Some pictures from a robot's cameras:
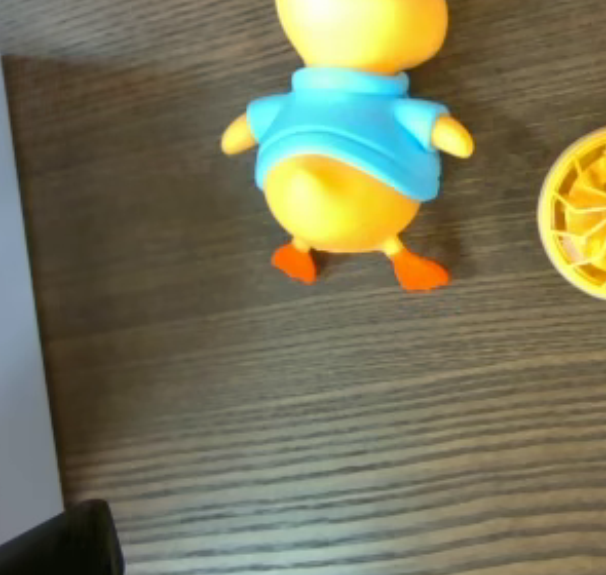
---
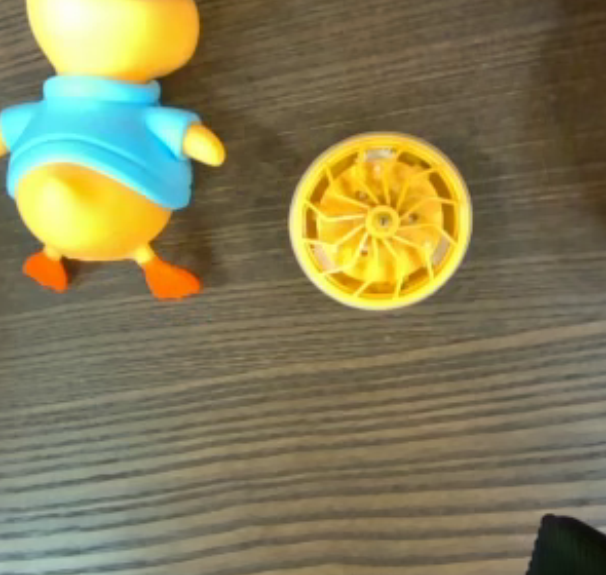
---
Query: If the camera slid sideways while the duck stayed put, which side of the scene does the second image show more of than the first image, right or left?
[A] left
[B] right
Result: [B]
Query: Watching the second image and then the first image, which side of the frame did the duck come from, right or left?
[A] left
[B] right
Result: [A]
